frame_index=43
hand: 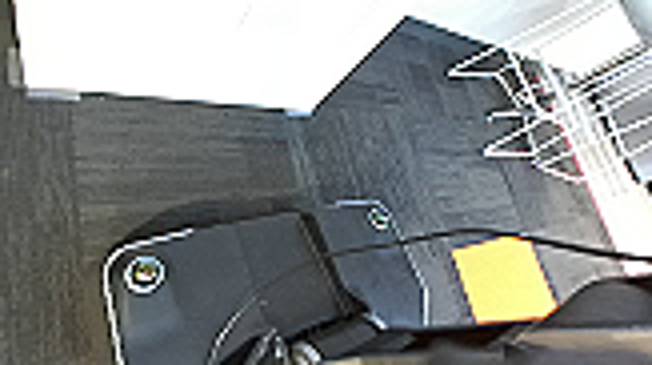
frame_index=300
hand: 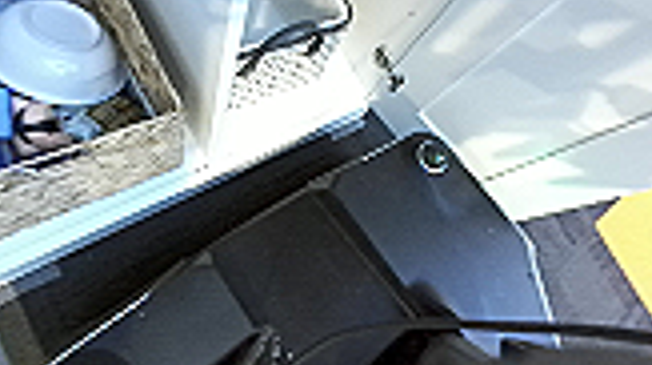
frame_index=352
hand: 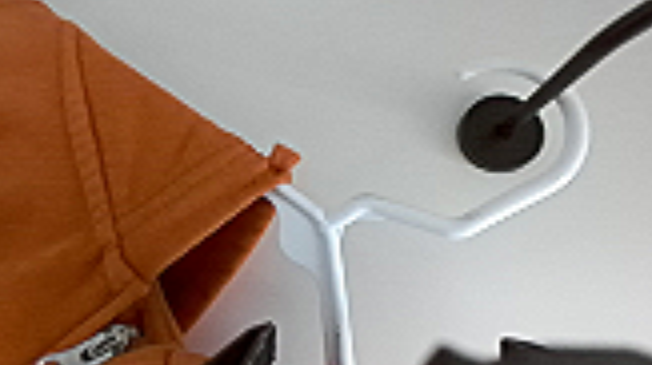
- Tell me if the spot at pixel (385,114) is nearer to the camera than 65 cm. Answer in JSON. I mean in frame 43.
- {"result": false}
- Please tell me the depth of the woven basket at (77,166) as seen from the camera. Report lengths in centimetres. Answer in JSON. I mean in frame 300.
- {"result_cm": 42.8}
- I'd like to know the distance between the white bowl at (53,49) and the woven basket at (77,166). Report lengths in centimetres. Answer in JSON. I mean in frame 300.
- {"result_cm": 19.6}
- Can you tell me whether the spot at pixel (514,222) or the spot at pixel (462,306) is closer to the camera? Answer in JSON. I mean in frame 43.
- {"result": "spot at pixel (462,306)"}
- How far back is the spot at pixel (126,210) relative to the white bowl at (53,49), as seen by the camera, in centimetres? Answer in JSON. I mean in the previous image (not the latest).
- {"result_cm": 8.6}
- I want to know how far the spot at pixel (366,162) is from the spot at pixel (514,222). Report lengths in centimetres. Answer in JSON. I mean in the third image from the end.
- {"result_cm": 96.5}
